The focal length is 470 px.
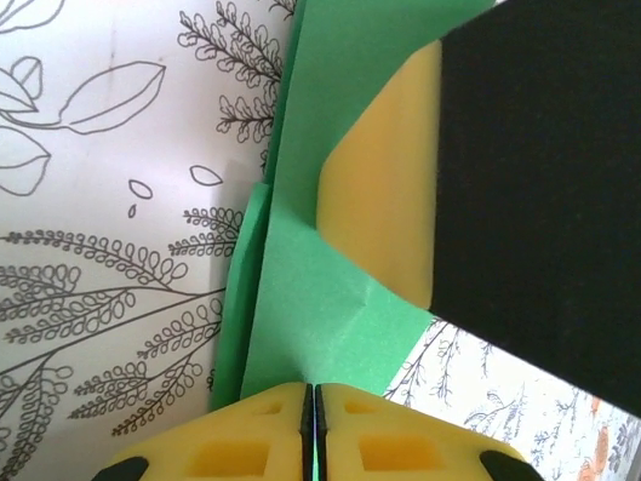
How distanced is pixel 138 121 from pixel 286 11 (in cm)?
4.5

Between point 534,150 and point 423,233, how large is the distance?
0.054ft

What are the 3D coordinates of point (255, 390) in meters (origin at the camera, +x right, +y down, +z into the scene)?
(-0.013, 0.030, 0.094)

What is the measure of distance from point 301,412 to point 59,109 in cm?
6.0

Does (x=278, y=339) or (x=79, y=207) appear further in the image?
(x=278, y=339)

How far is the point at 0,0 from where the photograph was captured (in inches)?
2.48

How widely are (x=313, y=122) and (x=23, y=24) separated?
55 mm

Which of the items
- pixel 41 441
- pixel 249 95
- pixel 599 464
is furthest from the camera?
pixel 599 464

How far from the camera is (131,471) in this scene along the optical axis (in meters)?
0.060

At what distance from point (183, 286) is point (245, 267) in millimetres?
14

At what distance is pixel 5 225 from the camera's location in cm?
6.4

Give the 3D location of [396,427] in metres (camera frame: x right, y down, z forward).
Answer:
(0.011, 0.028, 0.072)

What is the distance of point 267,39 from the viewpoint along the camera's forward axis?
9.8 cm

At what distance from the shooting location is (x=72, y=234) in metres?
0.071

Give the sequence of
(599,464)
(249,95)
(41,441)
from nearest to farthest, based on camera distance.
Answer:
(41,441)
(249,95)
(599,464)

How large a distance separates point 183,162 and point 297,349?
45mm

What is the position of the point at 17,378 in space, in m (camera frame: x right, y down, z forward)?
(-0.043, 0.020, 0.066)

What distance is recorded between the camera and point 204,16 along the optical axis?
0.086 meters

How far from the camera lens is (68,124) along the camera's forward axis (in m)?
0.070

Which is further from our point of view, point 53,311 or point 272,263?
point 272,263

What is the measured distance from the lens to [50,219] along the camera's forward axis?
0.068 meters

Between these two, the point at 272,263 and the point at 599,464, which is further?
the point at 599,464

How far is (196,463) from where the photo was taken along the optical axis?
66mm
